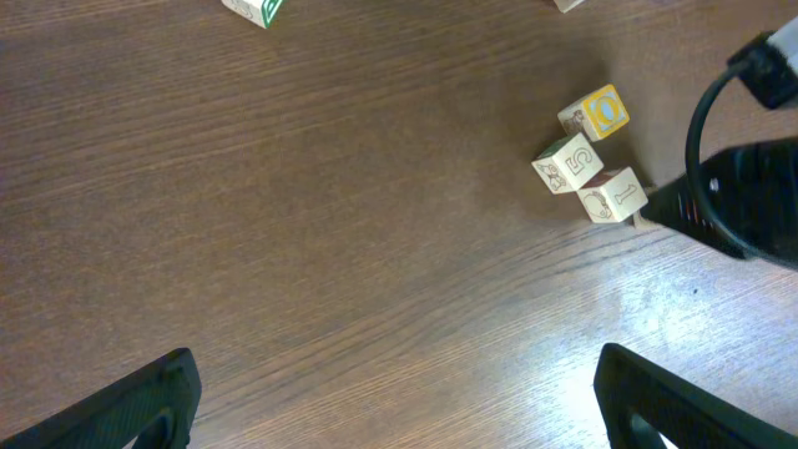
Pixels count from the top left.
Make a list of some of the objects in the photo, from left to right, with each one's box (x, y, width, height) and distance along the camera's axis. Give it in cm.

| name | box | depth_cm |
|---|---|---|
| white wooden block | [532, 133, 71, 62] | 28.1 |
| white wooden block | [557, 85, 73, 57] | 28.7 |
| white wooden block | [577, 167, 71, 56] | 28.8 |

